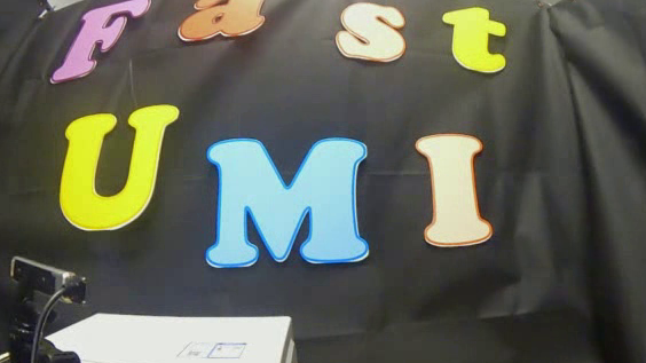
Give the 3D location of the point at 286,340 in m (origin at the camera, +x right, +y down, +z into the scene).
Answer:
(-0.071, 0.275, 0.528)

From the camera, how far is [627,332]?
509mm

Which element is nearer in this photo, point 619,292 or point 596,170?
point 619,292

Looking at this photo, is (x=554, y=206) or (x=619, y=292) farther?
(x=554, y=206)

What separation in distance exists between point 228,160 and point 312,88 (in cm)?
26.6

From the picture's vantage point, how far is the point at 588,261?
680 millimetres

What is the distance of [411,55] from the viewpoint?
908 mm

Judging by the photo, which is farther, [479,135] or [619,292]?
[479,135]

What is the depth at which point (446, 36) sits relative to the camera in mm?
933

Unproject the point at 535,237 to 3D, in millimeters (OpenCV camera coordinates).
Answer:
(506, 143, 760)

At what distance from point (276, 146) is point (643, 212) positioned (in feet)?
2.721

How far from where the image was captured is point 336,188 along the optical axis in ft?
2.633

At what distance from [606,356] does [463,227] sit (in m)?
0.517

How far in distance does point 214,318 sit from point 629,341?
881 mm

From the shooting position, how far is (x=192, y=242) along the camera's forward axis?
0.751 metres

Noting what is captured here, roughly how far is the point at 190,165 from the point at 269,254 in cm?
28.7

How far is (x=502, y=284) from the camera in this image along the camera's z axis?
744mm

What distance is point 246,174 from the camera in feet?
2.613

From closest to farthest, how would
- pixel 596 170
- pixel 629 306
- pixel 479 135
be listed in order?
1. pixel 629 306
2. pixel 596 170
3. pixel 479 135

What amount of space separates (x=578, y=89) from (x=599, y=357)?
0.825 meters

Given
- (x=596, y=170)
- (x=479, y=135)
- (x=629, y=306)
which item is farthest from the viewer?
(x=479, y=135)

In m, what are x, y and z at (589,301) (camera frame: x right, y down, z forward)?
(0.626, 0.315, 0.656)

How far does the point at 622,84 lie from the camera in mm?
650
